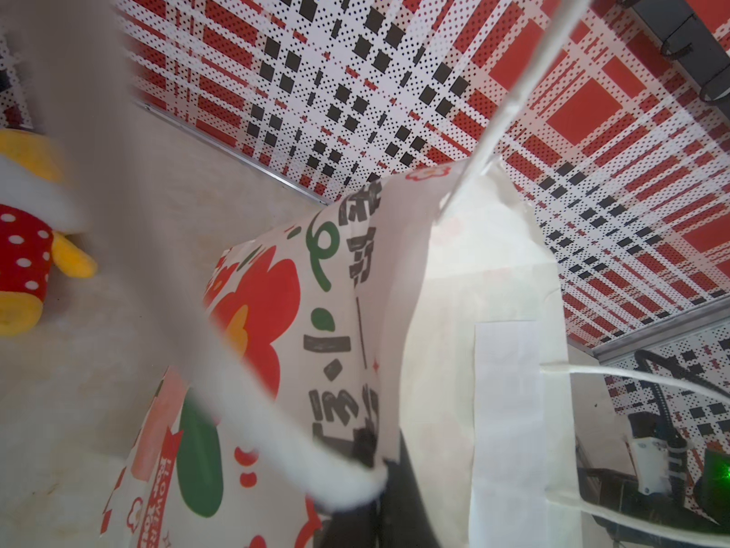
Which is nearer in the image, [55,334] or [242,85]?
[55,334]

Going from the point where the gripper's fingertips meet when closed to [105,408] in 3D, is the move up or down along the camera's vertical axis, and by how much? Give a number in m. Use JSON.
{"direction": "down", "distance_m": 0.067}

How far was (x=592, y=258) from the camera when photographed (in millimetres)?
619

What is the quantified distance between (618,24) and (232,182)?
55.2 cm

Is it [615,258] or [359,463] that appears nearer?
[359,463]

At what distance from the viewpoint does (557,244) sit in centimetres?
61.3

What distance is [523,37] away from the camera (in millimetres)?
376

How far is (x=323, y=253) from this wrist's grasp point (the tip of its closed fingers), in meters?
0.08

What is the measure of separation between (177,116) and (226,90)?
11.2 cm

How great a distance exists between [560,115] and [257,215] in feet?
1.56

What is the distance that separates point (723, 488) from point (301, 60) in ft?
2.26

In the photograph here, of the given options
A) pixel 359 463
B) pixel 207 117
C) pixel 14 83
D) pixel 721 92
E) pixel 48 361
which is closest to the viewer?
pixel 359 463

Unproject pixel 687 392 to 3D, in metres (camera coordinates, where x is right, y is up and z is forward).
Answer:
(0.700, -0.240, 0.634)

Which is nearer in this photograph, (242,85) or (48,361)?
(48,361)

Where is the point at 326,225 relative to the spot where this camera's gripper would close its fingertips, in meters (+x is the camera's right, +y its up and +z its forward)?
(-0.021, 0.071, 0.049)

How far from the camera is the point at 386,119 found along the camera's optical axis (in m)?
0.49

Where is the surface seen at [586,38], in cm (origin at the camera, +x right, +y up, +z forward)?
(27.4, 27.3, 36.3)

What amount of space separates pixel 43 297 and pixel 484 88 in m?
0.55

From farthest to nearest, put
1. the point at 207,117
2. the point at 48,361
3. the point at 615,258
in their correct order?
the point at 615,258, the point at 207,117, the point at 48,361

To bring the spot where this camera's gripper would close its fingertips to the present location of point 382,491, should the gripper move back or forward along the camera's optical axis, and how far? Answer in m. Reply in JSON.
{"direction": "back", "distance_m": 0.028}

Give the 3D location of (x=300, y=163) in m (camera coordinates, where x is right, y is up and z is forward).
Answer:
(-0.117, 0.192, 0.573)

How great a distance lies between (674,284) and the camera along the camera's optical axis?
2.044 ft

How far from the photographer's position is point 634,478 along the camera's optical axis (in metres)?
0.38

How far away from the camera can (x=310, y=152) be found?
55.6cm

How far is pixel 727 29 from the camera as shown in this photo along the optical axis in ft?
1.06

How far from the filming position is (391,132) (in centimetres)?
50.2

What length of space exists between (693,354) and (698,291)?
0.13m
